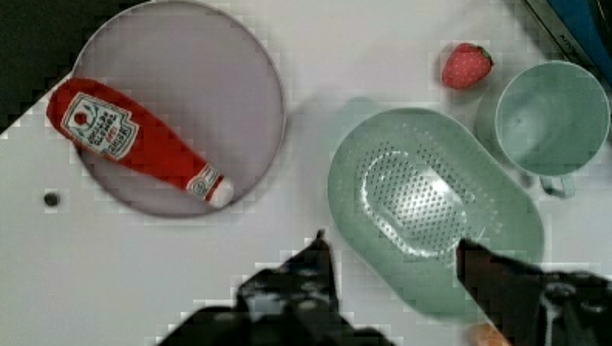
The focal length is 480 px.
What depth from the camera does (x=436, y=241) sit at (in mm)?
538

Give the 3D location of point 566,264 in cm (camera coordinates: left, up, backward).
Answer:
(-31.2, -11.0, -57.5)

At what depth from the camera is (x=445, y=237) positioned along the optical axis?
0.537 meters

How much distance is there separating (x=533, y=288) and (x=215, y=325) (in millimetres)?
86

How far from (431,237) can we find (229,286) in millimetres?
241

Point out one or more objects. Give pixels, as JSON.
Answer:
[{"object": "strawberry", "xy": [465, 65]}]

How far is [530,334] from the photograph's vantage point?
0.130 m

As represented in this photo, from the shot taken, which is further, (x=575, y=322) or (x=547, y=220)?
(x=547, y=220)

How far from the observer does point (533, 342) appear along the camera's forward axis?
12.8cm

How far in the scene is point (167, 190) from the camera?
0.550 meters

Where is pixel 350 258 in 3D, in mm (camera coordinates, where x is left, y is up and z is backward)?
(-52, -102, -566)

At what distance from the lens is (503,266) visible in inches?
6.03

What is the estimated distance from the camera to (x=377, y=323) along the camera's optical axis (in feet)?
1.858

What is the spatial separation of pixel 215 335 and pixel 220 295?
48.5cm

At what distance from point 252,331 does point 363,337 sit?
0.029m

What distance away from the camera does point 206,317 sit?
0.105 metres
